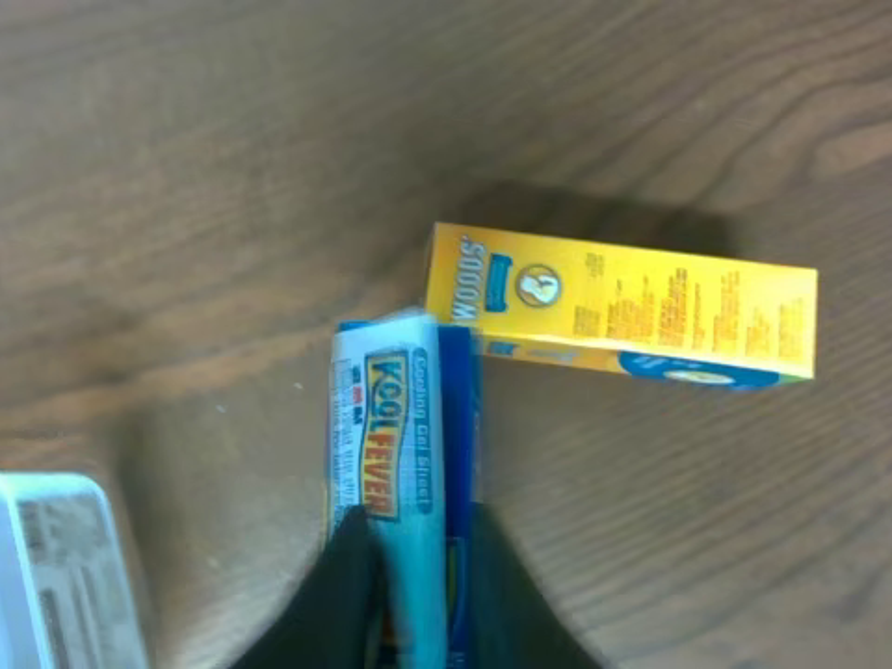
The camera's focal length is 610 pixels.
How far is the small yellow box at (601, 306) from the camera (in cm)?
21.7
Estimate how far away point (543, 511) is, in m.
0.262
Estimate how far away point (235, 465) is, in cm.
27.5
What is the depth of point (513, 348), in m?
0.243
